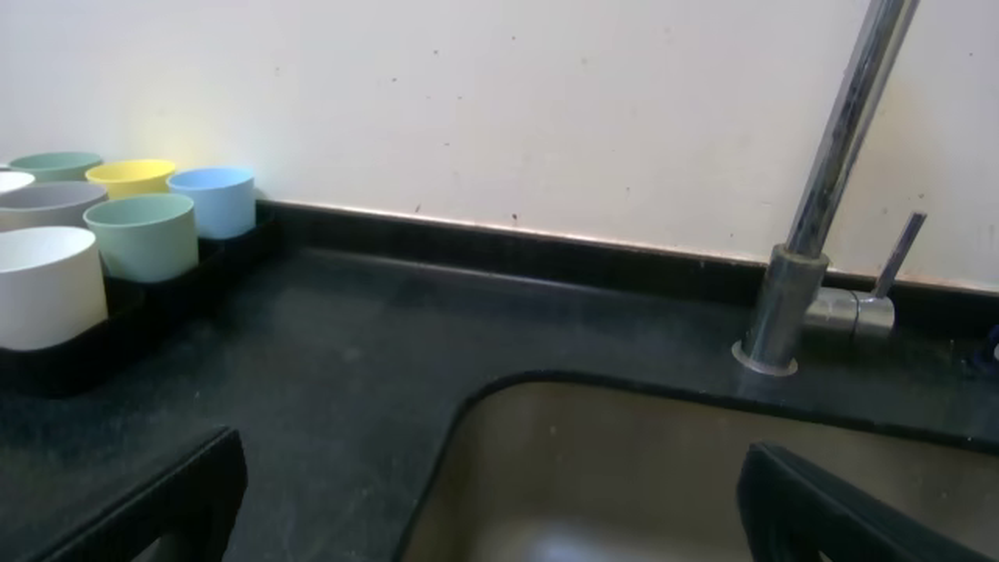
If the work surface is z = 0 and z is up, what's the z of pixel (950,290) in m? 0.037
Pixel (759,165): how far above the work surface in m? 0.124
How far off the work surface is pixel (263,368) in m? 0.000
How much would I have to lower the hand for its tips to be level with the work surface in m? 0.162
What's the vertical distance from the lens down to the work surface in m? 0.238
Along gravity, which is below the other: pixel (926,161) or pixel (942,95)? pixel (926,161)
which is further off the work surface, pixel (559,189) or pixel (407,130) pixel (407,130)
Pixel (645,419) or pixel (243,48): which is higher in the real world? pixel (243,48)
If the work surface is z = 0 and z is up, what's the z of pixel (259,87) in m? 0.157
